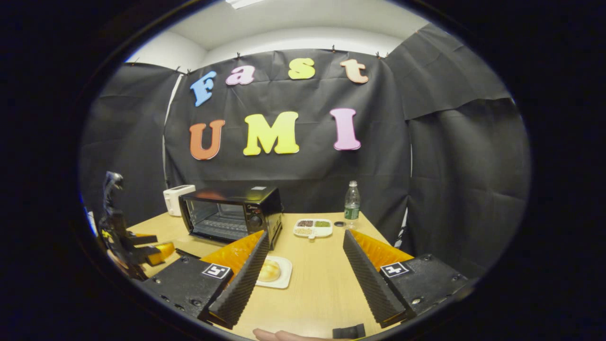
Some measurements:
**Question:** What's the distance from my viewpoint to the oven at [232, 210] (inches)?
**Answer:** 23.3 inches.

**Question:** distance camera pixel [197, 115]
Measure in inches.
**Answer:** 32.8 inches.

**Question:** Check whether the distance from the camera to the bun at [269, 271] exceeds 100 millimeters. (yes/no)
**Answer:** Yes.

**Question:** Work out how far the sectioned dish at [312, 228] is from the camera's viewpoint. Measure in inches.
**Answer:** 22.0 inches.

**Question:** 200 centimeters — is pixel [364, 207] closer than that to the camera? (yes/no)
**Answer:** Yes.

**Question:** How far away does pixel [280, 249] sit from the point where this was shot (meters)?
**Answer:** 0.429 meters.

